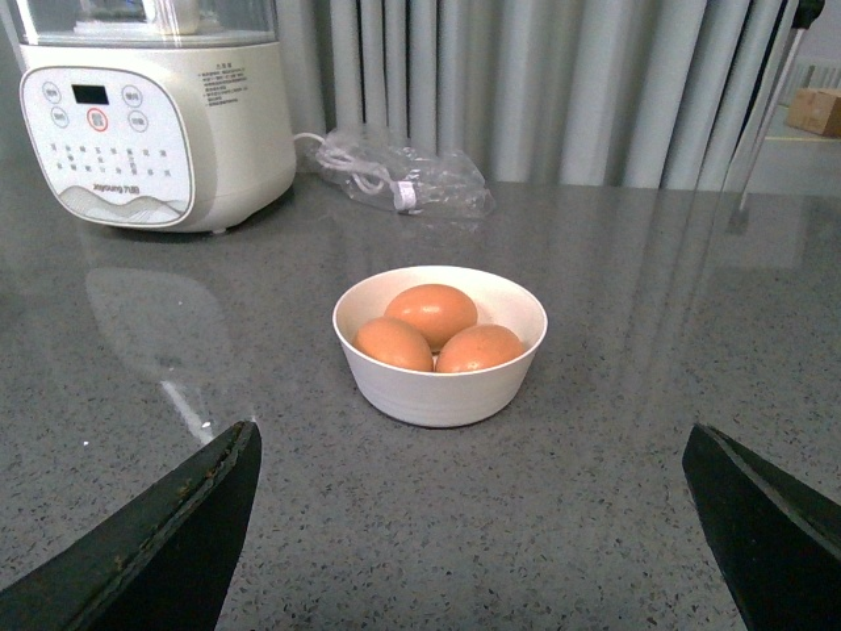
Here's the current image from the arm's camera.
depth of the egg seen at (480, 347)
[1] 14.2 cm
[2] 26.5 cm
2
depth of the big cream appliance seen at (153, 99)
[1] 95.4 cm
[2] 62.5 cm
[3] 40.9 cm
3
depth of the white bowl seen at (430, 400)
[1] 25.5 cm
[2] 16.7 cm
1
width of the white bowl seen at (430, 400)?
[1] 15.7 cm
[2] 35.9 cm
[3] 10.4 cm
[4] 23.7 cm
3
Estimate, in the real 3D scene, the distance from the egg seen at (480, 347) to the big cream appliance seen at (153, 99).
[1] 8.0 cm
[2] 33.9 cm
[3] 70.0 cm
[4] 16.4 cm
2
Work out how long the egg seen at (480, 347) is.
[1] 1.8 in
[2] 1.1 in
1
